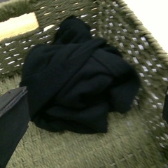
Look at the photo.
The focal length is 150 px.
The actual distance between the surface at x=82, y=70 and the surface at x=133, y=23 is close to 6.6 cm.
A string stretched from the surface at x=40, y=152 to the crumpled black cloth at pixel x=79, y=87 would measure 11.8 cm.
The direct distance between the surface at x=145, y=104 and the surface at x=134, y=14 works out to 10.5 cm.
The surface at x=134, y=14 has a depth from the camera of 14.6 cm.
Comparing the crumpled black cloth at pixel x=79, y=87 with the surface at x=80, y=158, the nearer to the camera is the crumpled black cloth at pixel x=79, y=87.
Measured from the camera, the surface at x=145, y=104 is 18.9 cm away.
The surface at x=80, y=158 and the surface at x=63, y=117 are 7.4 cm apart.
